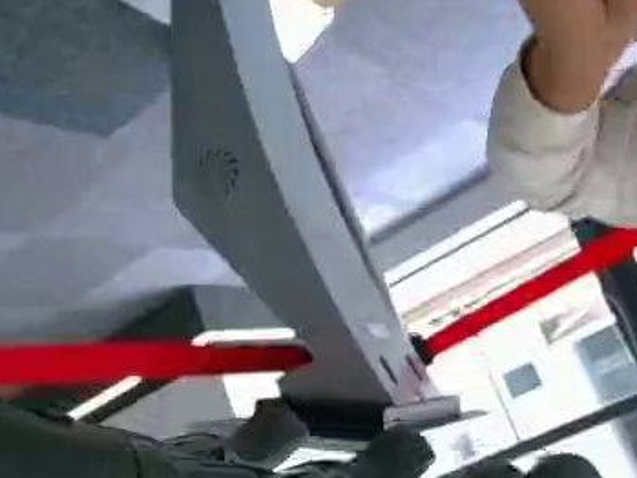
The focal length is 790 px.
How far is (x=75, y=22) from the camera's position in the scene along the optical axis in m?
1.705

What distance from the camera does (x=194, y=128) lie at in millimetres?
1393

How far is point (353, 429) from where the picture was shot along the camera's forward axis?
1164mm

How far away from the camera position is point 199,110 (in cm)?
139.0

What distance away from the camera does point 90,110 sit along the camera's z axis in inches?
78.69

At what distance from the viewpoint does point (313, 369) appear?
4.017 feet

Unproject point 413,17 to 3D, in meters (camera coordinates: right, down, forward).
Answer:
(0.265, -0.604, 2.177)

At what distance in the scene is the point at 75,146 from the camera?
211.9 cm

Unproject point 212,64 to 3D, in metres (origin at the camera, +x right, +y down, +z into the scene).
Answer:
(-0.177, -0.296, 1.388)

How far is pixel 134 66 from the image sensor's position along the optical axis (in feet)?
6.229

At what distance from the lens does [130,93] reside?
1989mm

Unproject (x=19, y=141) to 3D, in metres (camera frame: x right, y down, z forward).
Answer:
(-0.725, -0.236, 2.012)
